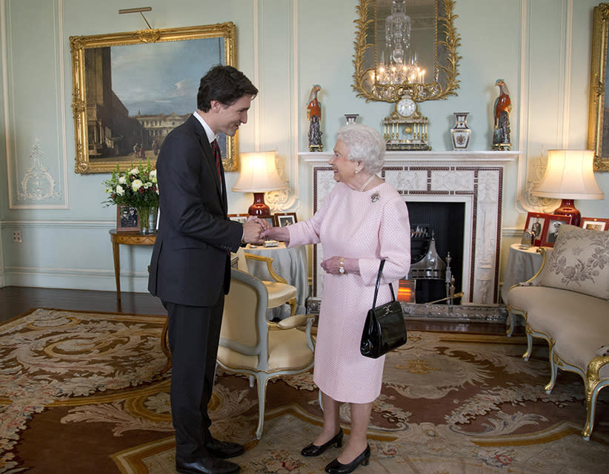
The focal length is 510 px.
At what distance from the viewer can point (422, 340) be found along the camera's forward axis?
4340 mm

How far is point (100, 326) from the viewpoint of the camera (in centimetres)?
470

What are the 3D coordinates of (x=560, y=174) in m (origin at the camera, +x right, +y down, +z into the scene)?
(2.31, -0.56, 4.64)

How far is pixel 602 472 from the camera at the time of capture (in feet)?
7.81

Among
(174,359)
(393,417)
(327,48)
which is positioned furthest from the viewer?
(327,48)

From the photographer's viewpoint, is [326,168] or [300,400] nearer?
[300,400]

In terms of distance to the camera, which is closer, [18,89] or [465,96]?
[465,96]

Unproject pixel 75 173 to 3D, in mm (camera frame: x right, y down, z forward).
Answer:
(-2756, -759, 6203)

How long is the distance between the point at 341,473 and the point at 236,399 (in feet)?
3.36

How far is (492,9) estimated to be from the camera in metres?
5.12

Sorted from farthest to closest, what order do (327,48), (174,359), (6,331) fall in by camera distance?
(327,48)
(6,331)
(174,359)

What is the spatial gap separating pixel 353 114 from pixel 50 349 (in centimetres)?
352

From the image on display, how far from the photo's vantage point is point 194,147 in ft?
6.88

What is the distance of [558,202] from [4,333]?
5344mm

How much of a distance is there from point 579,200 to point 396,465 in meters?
3.81

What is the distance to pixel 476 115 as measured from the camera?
523cm

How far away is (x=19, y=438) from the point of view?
2711 mm

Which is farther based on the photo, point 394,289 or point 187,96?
point 187,96

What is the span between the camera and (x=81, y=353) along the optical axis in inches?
158

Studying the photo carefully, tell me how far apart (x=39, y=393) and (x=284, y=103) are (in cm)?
367

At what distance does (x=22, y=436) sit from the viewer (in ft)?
8.98

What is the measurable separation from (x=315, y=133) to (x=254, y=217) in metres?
2.89

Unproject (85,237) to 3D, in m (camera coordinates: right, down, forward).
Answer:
(-2.67, 0.00, 6.29)
